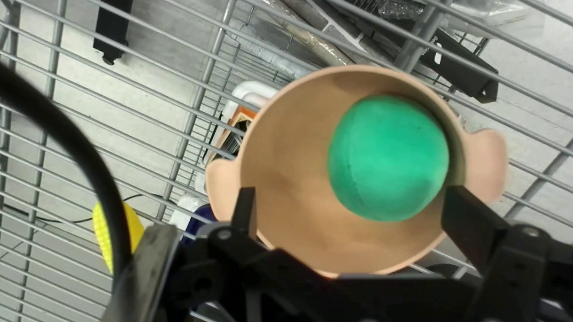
Prompt: Tell me by how much the spot at pixel (341, 220) is farther from the camera than the spot at pixel (404, 118).
Response: That's about 0.050 meters.

Prompt: the depth at the spot at pixel (365, 230)?
Response: It's about 0.226 meters away.

Prompt: the spot at pixel (338, 141) vs the spot at pixel (136, 273), which is further away
Response: It would be the spot at pixel (338, 141).

